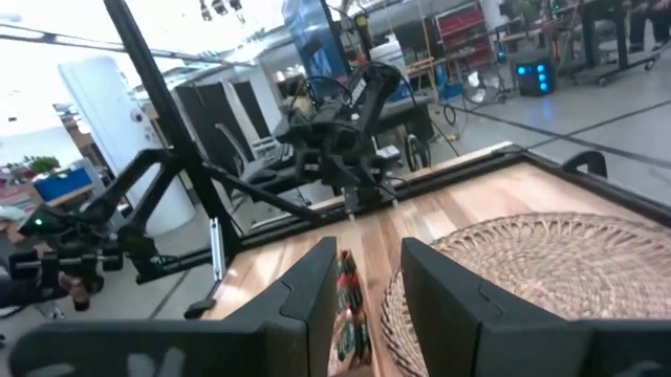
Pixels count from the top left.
Question: please estimate depth for point (85, 53)
Measure in metres. Reply in plain English.
Answer: Point (85, 53) has a depth from the camera of 3.83 meters.

Question: Measure how far point (439, 95) and point (535, 134) are from each other. Measure in metres. Reply in plain English.
Answer: The direct distance between point (439, 95) and point (535, 134) works out to 2.24 meters.

Question: Give the range difference of point (439, 95) relative to point (131, 114). Measure in metres. Reply in plain English.
Answer: From the viewpoint, point (439, 95) is farther than point (131, 114) by approximately 1.52 meters.

Question: What's the camera depth reading for point (408, 284)? Measure in metres. Reply in plain English.
Answer: In camera coordinates, point (408, 284) has a depth of 0.10 meters.

Question: What is the depth value of point (56, 123)? Measure in metres. Reply in plain English.
Answer: The distance from the camera to point (56, 123) is 4.24 meters.

Question: Which is nearest the camera out of point (371, 229) and point (535, 134)? Reply in plain English.
Answer: Comparing point (371, 229) and point (535, 134), the smaller distance from the camera belongs to point (371, 229).

